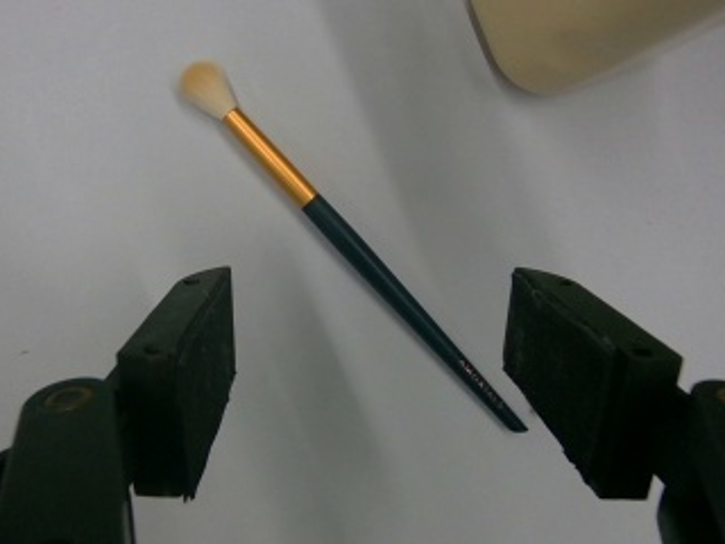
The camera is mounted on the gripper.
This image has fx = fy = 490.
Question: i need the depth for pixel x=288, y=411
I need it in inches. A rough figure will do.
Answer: ~6 inches.

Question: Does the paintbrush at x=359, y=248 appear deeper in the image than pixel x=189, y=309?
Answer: Yes.

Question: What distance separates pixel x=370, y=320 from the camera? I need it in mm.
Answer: ~160 millimetres.

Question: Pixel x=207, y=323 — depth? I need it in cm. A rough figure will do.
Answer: ~8 centimetres.

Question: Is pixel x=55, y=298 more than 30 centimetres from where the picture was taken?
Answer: No.

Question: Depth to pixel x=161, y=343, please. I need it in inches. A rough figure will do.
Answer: ~3 inches.

